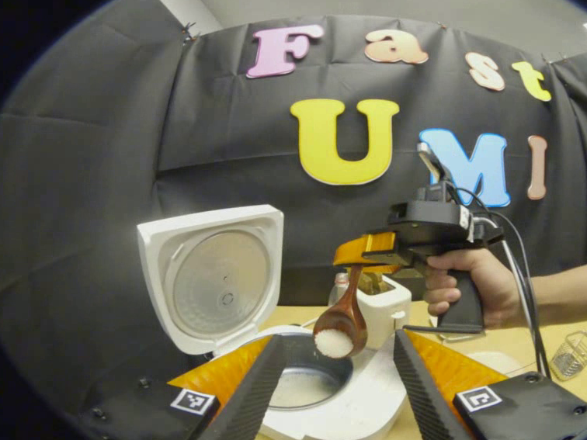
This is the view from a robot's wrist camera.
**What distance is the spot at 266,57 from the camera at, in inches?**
29.4

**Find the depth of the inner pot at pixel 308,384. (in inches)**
15.9

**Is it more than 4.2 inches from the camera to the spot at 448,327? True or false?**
True

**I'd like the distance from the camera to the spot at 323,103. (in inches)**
29.3

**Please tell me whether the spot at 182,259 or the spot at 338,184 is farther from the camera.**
spot at 338,184

